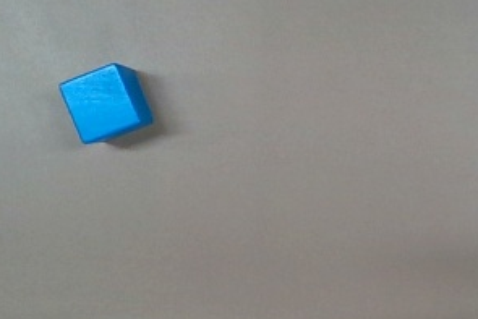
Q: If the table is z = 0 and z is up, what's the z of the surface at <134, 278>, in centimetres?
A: Its height is 0 centimeters.
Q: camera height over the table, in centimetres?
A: It's 54 centimeters up.
